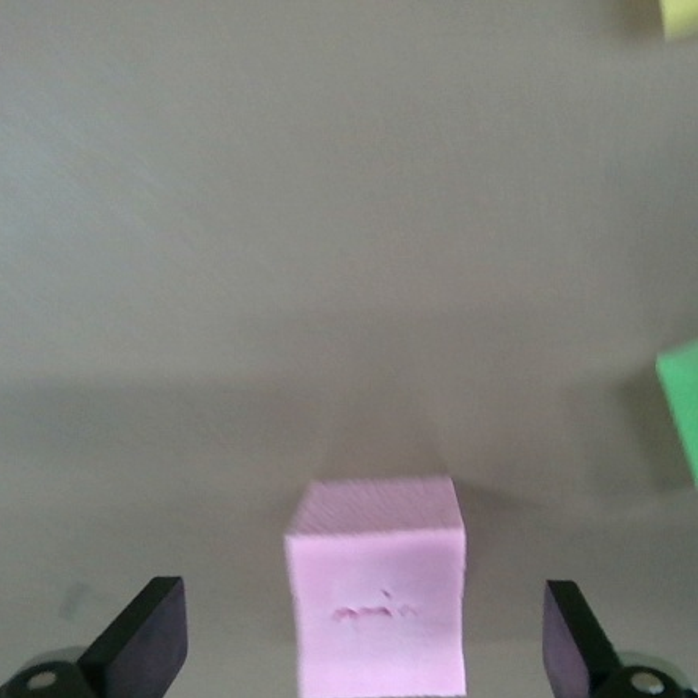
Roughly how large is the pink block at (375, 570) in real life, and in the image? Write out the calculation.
Physical size ≈ 8.3 cm
Edge pixels: (373, 479), (380, 696)
Size in the image = √((380 - 373)² + (696 - 479)²) = 217 px
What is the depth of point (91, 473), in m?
0.264
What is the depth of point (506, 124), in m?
0.240
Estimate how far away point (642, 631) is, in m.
0.273
